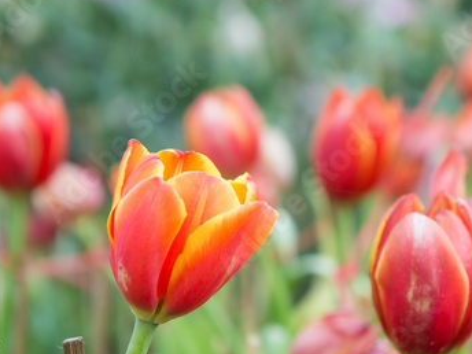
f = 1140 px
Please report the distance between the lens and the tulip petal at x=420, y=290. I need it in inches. Around 16.9 inches.
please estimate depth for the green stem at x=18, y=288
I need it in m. Around 0.718 meters.
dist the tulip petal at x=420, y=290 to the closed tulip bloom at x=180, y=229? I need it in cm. It comes to 9.6 centimeters.
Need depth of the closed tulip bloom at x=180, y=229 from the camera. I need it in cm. The camera is 39.5 centimeters from the closed tulip bloom at x=180, y=229.
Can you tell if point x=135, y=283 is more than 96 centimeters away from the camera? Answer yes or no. no
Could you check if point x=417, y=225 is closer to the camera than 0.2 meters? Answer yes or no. no
